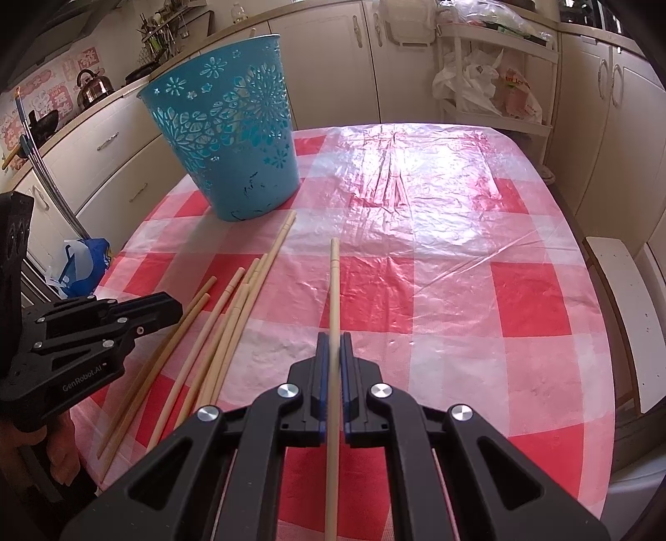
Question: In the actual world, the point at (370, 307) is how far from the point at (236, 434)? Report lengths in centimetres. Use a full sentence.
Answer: The straight-line distance between the point at (370, 307) and the point at (236, 434) is 10.7 centimeters.

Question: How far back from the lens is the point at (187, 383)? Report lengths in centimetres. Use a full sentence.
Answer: The point at (187, 383) is at a depth of 13.8 centimeters.

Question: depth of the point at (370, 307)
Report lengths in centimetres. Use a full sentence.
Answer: Along the camera's viewing axis, the point at (370, 307) is 15.3 centimeters out.

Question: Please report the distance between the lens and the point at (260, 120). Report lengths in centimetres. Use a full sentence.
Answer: In camera coordinates, the point at (260, 120) has a depth of 16.7 centimeters.

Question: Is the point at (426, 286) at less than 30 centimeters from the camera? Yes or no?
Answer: yes

